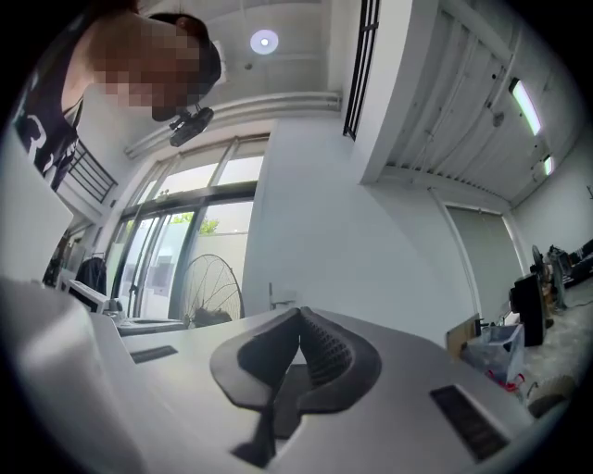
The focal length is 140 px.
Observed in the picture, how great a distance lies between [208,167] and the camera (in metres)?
2.30

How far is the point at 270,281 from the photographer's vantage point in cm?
106.7

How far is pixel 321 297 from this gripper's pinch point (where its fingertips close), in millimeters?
1009

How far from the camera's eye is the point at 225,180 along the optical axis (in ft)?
6.77

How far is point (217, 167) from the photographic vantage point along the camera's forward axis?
2.23 m

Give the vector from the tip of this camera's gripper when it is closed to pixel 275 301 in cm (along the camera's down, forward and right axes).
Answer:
(42.0, 87.9, -18.1)

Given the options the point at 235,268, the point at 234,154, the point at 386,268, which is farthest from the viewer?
the point at 234,154

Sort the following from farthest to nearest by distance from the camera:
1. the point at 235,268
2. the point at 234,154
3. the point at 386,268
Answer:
the point at 234,154 > the point at 235,268 > the point at 386,268

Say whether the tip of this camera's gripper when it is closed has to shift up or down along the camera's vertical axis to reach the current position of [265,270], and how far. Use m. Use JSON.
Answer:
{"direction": "down", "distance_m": 0.213}

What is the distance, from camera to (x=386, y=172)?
1.64 m

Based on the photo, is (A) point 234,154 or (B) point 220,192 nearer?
(B) point 220,192

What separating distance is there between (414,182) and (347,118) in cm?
160.8

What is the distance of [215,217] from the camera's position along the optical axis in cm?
179.5

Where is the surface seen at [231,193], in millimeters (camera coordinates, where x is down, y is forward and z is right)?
(-647, 1855, -1010)

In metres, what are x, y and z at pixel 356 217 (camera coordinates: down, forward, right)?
(-0.219, 1.370, 0.570)

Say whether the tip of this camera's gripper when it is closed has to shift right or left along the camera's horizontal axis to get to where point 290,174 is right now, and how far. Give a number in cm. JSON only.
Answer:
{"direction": "left", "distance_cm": 12.1}

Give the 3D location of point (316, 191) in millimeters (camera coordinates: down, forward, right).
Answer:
(-533, 1521, 177)

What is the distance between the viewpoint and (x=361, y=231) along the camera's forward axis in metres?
1.29

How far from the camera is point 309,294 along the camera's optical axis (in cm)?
102.6

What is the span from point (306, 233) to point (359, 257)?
0.52 meters

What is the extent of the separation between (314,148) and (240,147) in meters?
1.81

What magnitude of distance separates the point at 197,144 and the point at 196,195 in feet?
6.80

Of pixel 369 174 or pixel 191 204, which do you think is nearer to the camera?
pixel 369 174

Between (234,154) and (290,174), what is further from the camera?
(234,154)

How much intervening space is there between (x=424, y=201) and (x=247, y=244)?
2315 mm

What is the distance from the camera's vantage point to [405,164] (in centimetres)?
161.9

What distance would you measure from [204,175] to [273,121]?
6.351 ft
